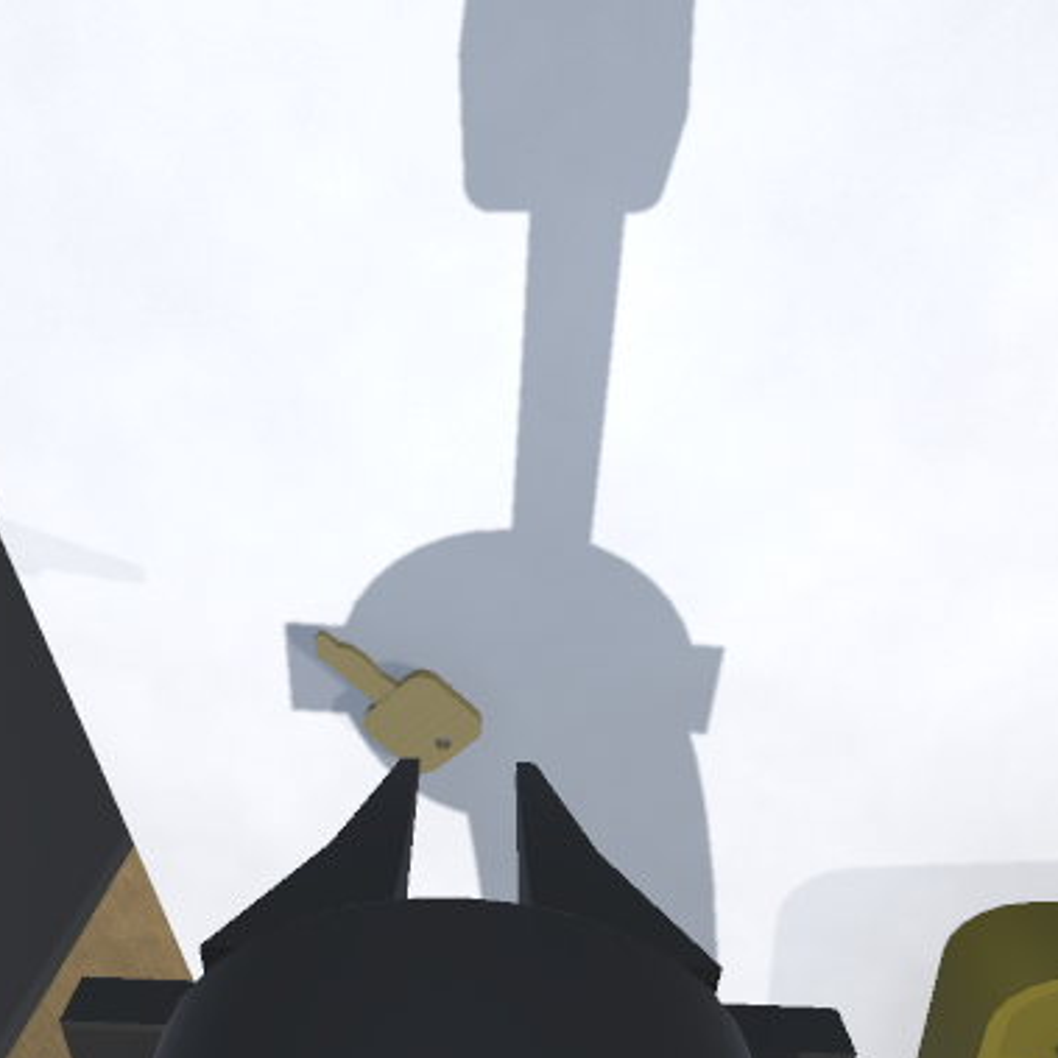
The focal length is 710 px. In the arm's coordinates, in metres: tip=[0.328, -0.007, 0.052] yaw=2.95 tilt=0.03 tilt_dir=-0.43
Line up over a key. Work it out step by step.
Key: pixel (406, 707)
Where the gripper would land: (476, 664)
Gap right in the picture ~ -0.016 m
Gap up in the picture ~ -0.011 m
Picture right, in the arm's axes = (cos(yaw), sin(yaw)) = (cos(2.95), sin(2.95)) = (-0.982, 0.190)
Picture up, in the arm's axes = (-sin(yaw), cos(yaw)) = (-0.190, -0.982)
Move = gap right * picture right + gap up * picture up = -0.016 * (-0.982, 0.190) + (-0.011) * (-0.190, -0.982) = (0.018, 0.008) m
Target = tip + move = (0.328, -0.007) + (0.018, 0.008) = (0.346, 0.001) m
Length of the move = sqrt(0.018**2 + 0.008**2) = 0.01970 m
Lined up before the move (within 0.02 m)? 0.01970 < 0.02, so yes
